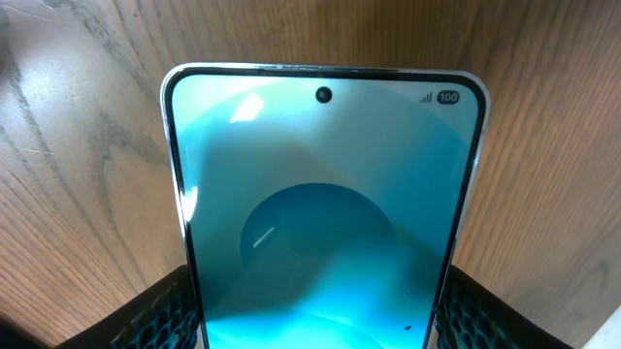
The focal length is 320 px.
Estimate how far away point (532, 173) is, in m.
0.274
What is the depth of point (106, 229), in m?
0.226
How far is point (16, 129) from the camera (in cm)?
17.3
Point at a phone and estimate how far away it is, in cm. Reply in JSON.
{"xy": [324, 153], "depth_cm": 7.3}
